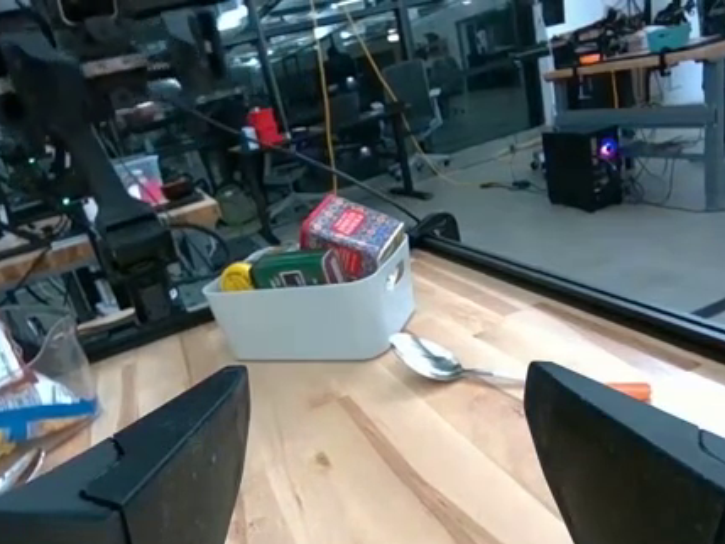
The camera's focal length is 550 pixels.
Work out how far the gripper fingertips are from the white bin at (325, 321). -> approx. 409 mm
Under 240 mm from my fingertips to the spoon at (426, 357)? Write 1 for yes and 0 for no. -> 0
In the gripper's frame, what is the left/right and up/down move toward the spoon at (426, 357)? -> right by 57 mm; down by 154 mm
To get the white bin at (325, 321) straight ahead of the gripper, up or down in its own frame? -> down
